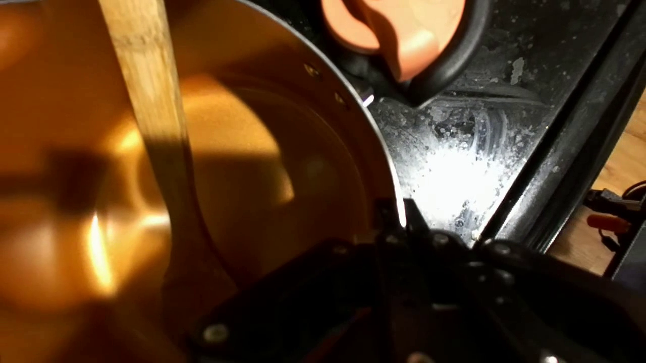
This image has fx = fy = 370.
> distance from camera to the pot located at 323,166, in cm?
19.9 cm
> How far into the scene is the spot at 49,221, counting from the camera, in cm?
20.0 cm
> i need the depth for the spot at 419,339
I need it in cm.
7.4 cm
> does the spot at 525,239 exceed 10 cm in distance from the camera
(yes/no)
Yes
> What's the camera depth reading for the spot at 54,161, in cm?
19.8 cm
